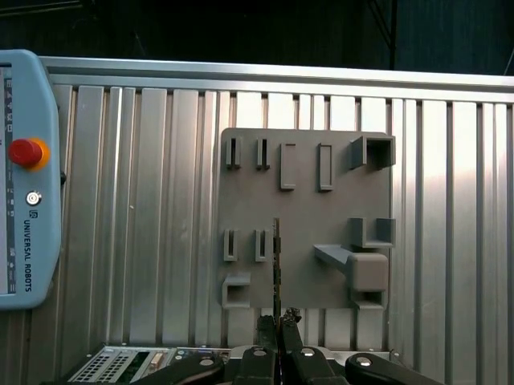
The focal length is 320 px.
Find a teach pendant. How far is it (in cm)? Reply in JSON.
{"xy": [25, 176], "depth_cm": 34.8}
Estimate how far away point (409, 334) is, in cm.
38.6
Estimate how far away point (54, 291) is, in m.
0.377
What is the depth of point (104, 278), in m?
0.379
